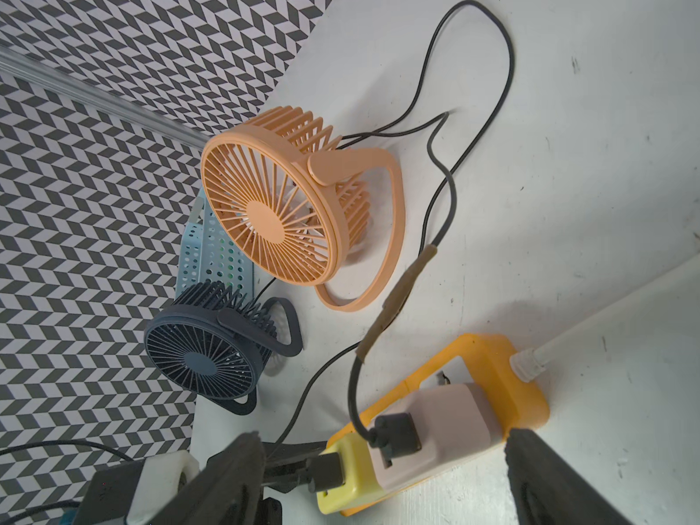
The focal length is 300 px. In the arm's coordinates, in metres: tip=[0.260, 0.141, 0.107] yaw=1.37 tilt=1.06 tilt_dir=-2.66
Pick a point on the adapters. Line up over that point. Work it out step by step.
Adapters: pixel (452, 409)
Where the gripper would land: (414, 425)
Offset right in the image ≈ 0.006 m
Offset up in the image ≈ 0.005 m
Image right, in the arm's axes = (cos(yaw), sin(yaw)) = (cos(1.37), sin(1.37)) = (0.199, 0.980)
Image up, in the arm's axes = (-sin(yaw), cos(yaw)) = (-0.980, 0.199)
Move = offset right × image right + offset up × image up = 0.006 × (0.199, 0.980) + 0.005 × (-0.980, 0.199) = (-0.004, 0.007) m
Goal = tip + move = (0.260, 0.141) + (-0.004, 0.007) = (0.256, 0.148) m
Distance to move = √((-0.004)² + 0.007²) = 0.008 m
Lined up before moving (within 0.02 m)? 0.008 < 0.02, so yes
